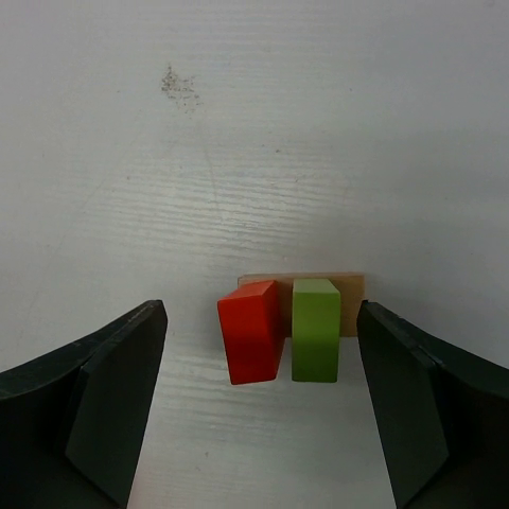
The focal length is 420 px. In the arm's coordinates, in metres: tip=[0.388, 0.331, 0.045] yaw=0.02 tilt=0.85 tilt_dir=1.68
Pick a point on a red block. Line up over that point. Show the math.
Red block: pixel (249, 312)
Going straight down, the gripper lands at: (259, 311)
Error right in the picture ≈ 0.001 m
Error up in the picture ≈ 0.005 m
Picture right, in the arm's axes = (cos(yaw), sin(yaw)) = (cos(0.02), sin(0.02)) = (1.000, 0.020)
Picture up, in the arm's axes = (-sin(yaw), cos(yaw)) = (-0.020, 1.000)
Move = error right · picture right + error up · picture up = 0.001 · (1.000, 0.020) + 0.005 · (-0.020, 1.000) = (0.001, 0.005) m
Target = tip + move = (0.388, 0.331) + (0.001, 0.005) = (0.389, 0.336) m
Distance to move = √(0.001² + 0.005²) = 0.005 m
Lined up before the move (within 0.02 m)? 0.005 < 0.02, so yes
